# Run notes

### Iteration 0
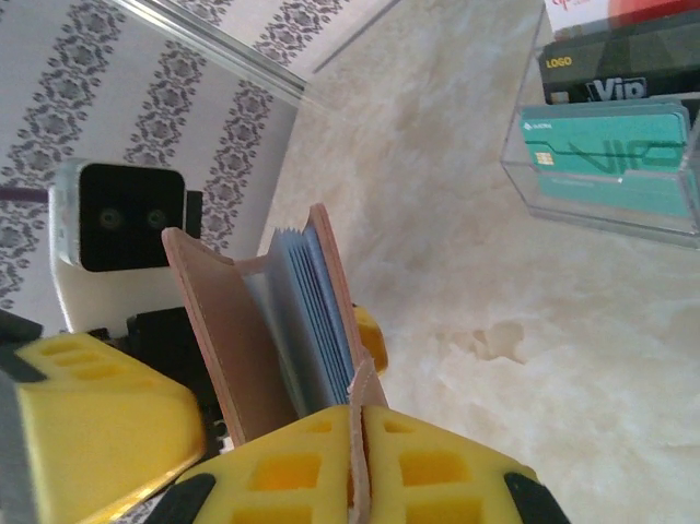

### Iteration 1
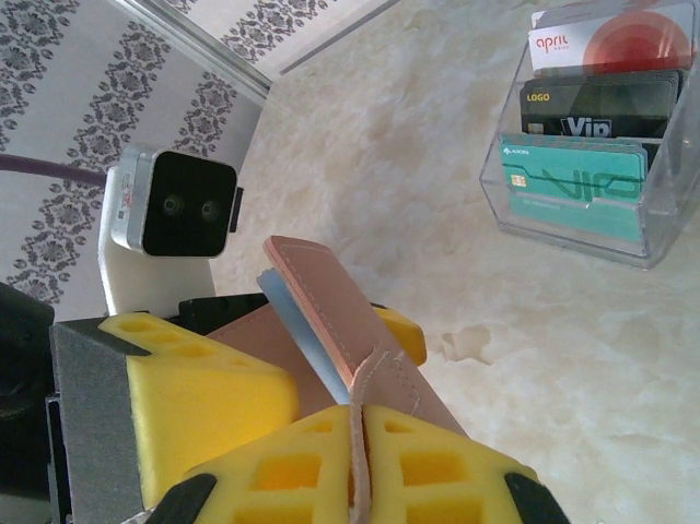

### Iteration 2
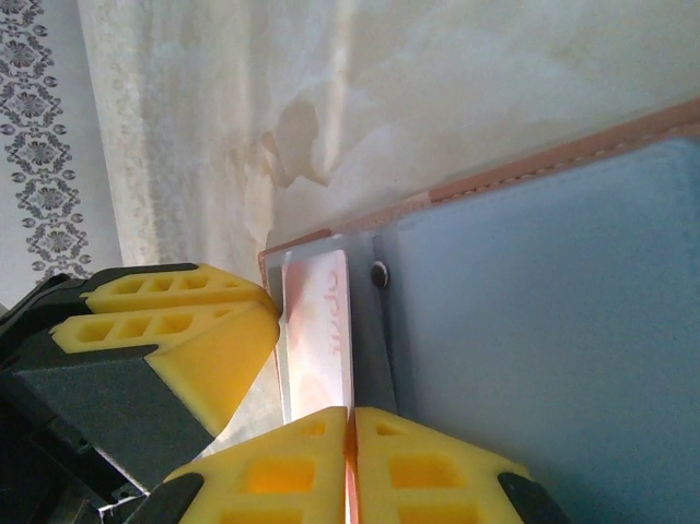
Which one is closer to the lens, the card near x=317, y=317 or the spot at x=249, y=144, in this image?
The card near x=317, y=317

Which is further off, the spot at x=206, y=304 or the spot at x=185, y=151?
The spot at x=185, y=151

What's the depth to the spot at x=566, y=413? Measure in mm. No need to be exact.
72 millimetres

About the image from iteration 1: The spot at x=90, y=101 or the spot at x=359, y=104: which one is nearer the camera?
The spot at x=359, y=104

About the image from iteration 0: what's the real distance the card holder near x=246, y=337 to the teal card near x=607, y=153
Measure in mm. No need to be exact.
199 millimetres

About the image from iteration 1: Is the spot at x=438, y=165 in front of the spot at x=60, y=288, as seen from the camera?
Yes

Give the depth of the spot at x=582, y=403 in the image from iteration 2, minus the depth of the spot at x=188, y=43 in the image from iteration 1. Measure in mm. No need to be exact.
-672 millimetres

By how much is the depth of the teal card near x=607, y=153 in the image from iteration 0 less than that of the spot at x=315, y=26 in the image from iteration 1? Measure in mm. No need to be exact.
456 millimetres

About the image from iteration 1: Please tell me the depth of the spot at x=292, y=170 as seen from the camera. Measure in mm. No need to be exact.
603 millimetres

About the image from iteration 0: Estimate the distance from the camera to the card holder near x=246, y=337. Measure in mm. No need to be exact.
123 millimetres

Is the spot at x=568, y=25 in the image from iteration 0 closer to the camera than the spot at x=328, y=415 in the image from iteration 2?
No

